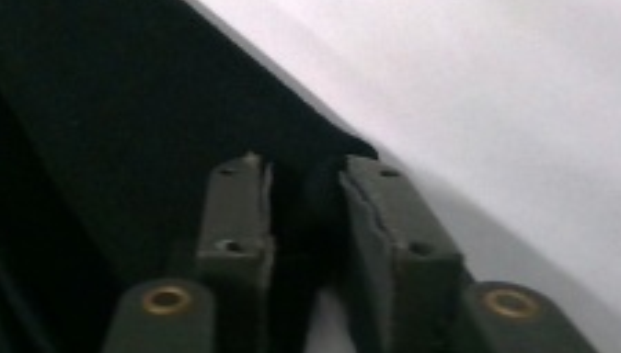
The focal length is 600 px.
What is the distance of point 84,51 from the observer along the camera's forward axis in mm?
126

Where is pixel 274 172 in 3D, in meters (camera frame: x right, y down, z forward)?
(-0.006, -0.001, 0.098)

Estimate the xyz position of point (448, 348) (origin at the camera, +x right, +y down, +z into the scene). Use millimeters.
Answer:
(15, 19, 69)

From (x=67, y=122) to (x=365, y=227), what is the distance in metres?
0.070

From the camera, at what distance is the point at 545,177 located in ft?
0.364

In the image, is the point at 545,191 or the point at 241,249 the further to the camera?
the point at 545,191

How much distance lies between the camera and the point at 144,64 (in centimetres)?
12.0

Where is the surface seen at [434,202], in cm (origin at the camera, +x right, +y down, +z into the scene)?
(2.2, 0.5, 11.3)

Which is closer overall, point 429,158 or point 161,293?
point 161,293

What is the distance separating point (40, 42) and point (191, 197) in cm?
6.1

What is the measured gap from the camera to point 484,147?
115 mm

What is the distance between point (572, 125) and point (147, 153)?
0.253 feet

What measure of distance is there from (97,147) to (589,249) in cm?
8.9

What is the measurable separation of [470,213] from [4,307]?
81 mm

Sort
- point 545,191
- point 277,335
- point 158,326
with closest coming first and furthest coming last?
point 158,326 → point 277,335 → point 545,191

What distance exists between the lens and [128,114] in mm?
115

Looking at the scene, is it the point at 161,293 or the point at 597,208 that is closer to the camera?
the point at 161,293

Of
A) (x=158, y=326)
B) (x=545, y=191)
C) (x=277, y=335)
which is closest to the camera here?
(x=158, y=326)

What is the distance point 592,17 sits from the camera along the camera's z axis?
0.119 m

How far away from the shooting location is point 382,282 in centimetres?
7.5

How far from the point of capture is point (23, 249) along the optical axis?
103mm

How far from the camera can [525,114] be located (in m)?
0.115

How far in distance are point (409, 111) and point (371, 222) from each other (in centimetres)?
4.6
